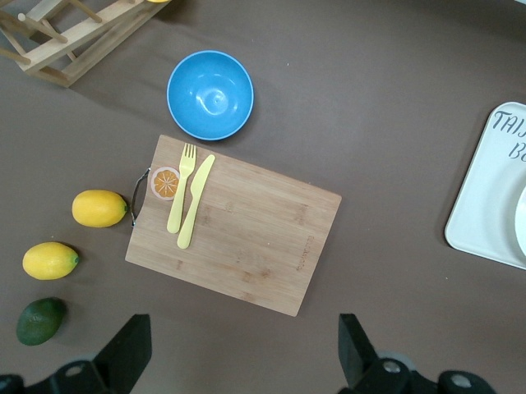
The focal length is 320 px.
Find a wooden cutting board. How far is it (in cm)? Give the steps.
Pixel: (264, 222)
Endpoints: (145, 197), (318, 256)
Apparent size = √((318 - 145)² + (256 - 197)²) = 183 px
Actual size ≈ 32.1 cm
Distance = focal length × actual size / apparent size = 320 × 32.1 / 183 = 56.1 cm
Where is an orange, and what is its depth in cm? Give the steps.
Pixel: (165, 178)
Endpoints: (159, 197), (169, 167)
Apparent size = √((169 - 159)² + (197 - 167)²) = 32 px
Actual size ≈ 5.6 cm
Distance = focal length × actual size / apparent size = 320 × 5.6 / 32 = 56.0 cm
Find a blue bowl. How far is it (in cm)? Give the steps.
Pixel: (210, 90)
Endpoints: (179, 64), (241, 126)
Apparent size = √((241 - 179)² + (126 - 64)²) = 88 px
Actual size ≈ 13.3 cm
Distance = focal length × actual size / apparent size = 320 × 13.3 / 88 = 48.4 cm
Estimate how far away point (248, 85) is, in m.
0.496
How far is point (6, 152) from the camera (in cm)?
56.1
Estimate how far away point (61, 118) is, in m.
0.550
